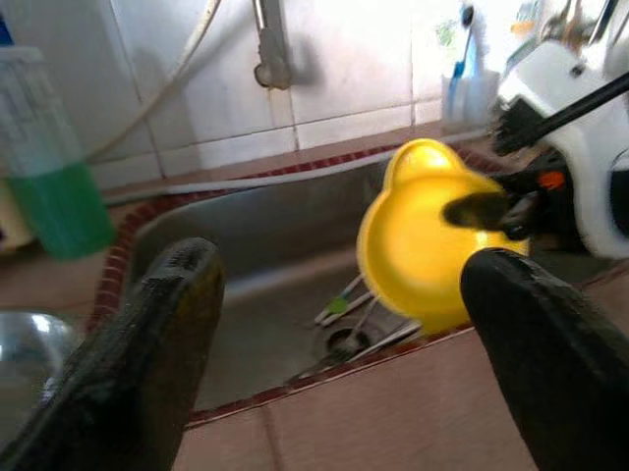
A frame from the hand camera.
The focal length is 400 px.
<question>Let me know the depth of the white wall tiles located at (355, 59).</question>
<answer>Roughly 54.9 cm from the viewpoint.</answer>
<question>What distance is the spot at (71, 313) from the camera at?</question>
<answer>Looks like 28.1 cm.</answer>
<question>How far is the spot at (298, 443) from where the picture was taken?</question>
<answer>That's 17.6 cm.</answer>
<question>the camera and the spot at (281, 428) less than 23 cm apart? True or false?</question>
<answer>true</answer>
<question>Tell me the distance from the viewpoint to the spot at (210, 32).</question>
<answer>It's 47.5 cm away.</answer>
<question>Estimate depth: the spot at (539, 402).</question>
<answer>7.0 cm.</answer>
<question>Next: depth of the spot at (367, 138) minus depth of the spot at (563, 183).</question>
<answer>Estimated 38.9 cm.</answer>
